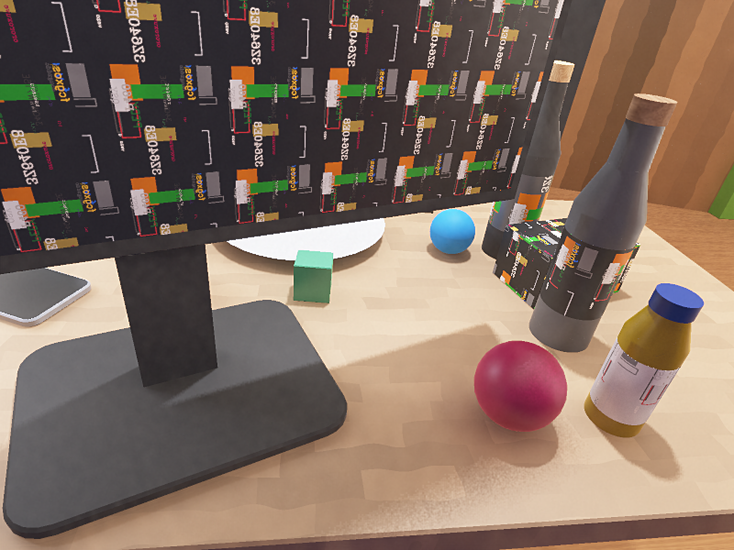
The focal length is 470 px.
Does the monitor near (216, 160) sit beyond the 10 centimeters mark from the camera? Write 1 for yes and 0 for no.
Answer: 1
Work out how far the ball near (452, 231) is from the camera's viewpoint. [centimetres] No need to be exact.
Answer: 56
I need the actual distance from the monitor near (216, 160) to the point at (89, 379), not the on-screen one. [centimetres] No need to be exact.
Answer: 20
Quick one: depth of the block near (313, 276)? [centimetres] No need to be exact.
Answer: 46
